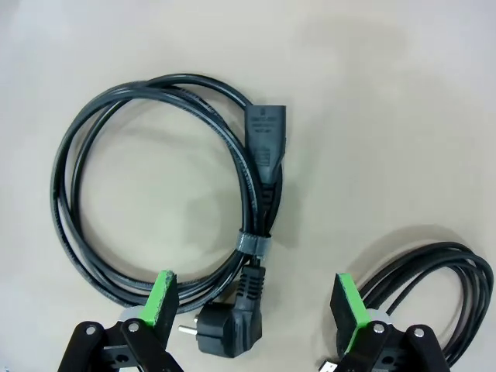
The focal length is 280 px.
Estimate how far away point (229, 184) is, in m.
0.17
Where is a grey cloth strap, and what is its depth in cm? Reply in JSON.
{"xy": [252, 244], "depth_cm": 15.8}
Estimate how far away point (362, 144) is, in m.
0.17
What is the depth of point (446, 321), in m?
0.19
